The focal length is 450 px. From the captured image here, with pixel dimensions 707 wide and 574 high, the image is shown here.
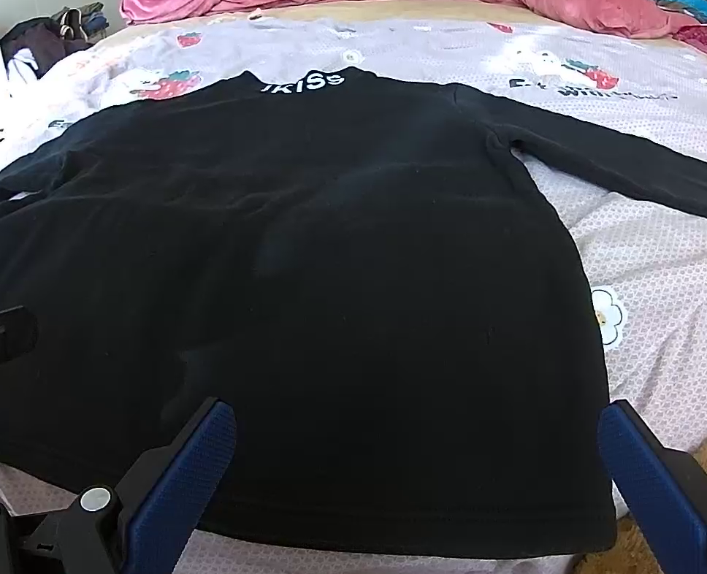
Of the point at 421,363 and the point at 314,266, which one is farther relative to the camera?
the point at 314,266

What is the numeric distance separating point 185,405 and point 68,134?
407 mm

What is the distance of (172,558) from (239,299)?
0.504ft

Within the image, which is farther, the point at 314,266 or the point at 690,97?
the point at 690,97

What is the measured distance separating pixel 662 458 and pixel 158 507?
3.97 inches

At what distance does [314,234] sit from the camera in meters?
0.244

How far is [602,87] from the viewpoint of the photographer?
1.560ft

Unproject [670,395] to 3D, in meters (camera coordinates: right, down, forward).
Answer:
(0.149, 0.054, 0.170)

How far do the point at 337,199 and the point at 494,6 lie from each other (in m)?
1.103

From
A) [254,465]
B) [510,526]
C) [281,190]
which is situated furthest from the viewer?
[281,190]

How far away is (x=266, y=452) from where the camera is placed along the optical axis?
0.172 metres

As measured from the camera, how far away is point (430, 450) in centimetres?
16.7

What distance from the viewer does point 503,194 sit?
27.0 centimetres

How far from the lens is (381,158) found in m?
0.321

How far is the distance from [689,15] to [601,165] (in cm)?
138.0

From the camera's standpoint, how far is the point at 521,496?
0.504ft

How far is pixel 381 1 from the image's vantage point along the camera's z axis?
41.88 inches

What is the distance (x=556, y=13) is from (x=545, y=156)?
35.49 inches

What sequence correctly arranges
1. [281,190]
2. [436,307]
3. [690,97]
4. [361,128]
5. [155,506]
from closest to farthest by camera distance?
1. [155,506]
2. [436,307]
3. [281,190]
4. [361,128]
5. [690,97]

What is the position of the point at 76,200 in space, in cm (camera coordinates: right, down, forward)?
(-20.6, -6.1, 27.9)

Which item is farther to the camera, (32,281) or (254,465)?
(32,281)

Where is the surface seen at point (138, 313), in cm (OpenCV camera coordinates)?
(-11.4, 1.4, 21.7)

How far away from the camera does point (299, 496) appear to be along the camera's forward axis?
168 mm
